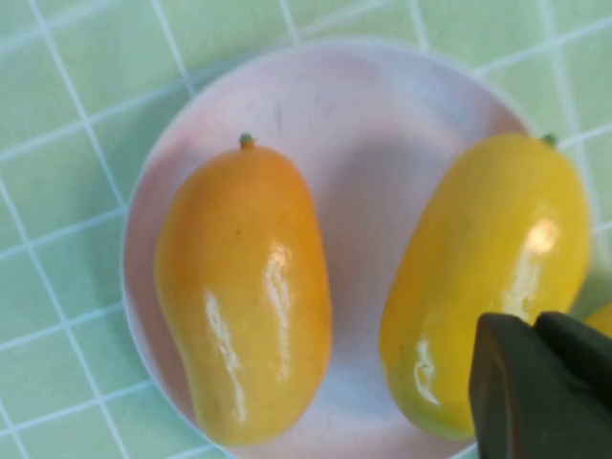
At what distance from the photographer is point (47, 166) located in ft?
0.840

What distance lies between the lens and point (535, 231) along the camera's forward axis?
186 mm

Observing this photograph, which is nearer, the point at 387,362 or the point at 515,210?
the point at 515,210

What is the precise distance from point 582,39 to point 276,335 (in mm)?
166

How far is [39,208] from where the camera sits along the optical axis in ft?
0.853

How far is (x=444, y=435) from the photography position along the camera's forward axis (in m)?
0.214

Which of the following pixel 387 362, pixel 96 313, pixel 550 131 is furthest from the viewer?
pixel 96 313

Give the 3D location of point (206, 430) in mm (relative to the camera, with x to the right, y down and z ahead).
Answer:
(-39, 78, 233)

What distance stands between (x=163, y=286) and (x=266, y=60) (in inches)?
3.67

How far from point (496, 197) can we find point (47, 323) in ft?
0.676

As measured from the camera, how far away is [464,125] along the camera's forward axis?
0.766 feet

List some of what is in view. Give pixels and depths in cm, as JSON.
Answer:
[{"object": "yellow fruit", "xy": [488, 259], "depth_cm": 18.7}]

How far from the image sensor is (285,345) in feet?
0.673

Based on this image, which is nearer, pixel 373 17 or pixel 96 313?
pixel 373 17

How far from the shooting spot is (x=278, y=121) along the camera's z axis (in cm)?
24.1

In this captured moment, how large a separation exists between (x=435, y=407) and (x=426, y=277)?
4.6cm

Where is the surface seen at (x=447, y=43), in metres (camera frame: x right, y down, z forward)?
(0.058, -0.078, 0.233)

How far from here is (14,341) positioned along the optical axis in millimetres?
273
